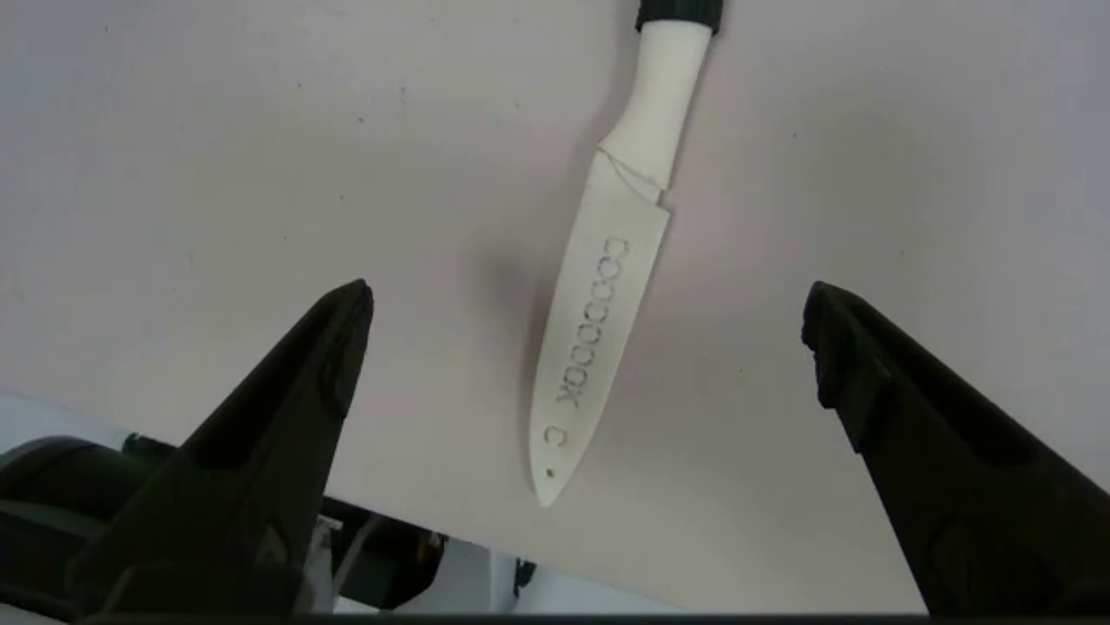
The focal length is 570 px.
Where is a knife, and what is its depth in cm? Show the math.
Position in the image: (621, 217)
Endpoints: (572, 235), (655, 259)
Size in the image = √((655 − 572)² + (259 − 235)²) = 86 px
Physical size ≈ 2.4 cm
Depth = focal length × physical size / size in the image = 570 × 2.4 / 86 = 15.9 cm
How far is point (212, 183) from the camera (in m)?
0.176
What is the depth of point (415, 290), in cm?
18.0
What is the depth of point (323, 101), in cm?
16.9
